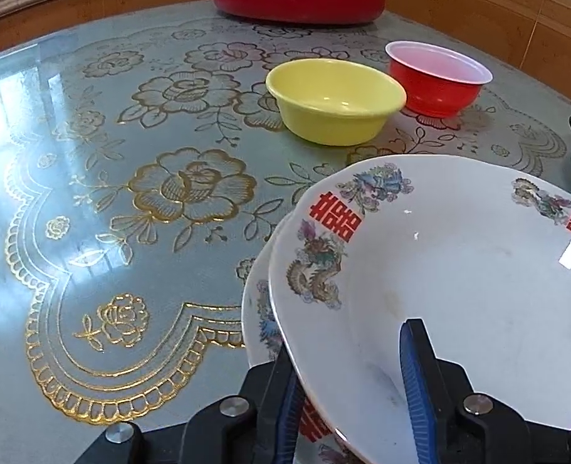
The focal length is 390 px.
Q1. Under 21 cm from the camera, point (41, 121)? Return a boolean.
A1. false

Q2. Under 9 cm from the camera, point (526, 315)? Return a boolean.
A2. false

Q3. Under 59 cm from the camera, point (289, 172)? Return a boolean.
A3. true

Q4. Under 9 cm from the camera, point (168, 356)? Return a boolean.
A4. false

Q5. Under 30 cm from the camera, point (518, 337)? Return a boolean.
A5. true

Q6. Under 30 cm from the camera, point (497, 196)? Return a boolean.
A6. true

